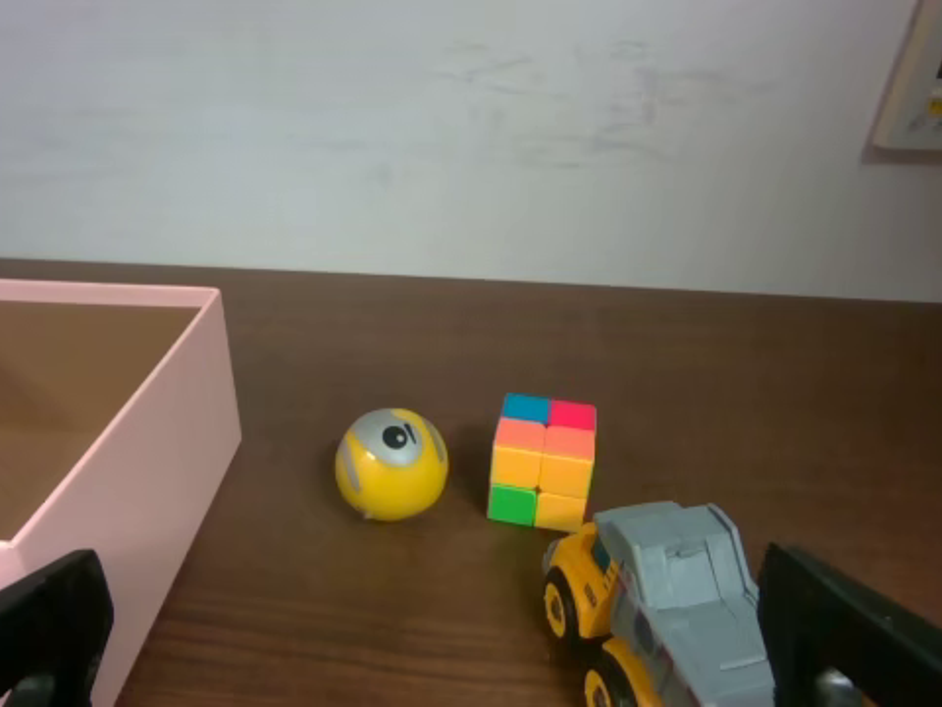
Question: Which side of the yellow ball, left or right from the camera's view, is farther from the coloured cube at (x=542, y=458) for a hand to reach in? Return JSON.
Answer: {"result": "left"}

Question: Which direction, left or right, would the yellow ball need to go to end up on the other side of the coloured cube at (x=542, y=458) as seen by the camera? Return JSON.
Answer: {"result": "right"}

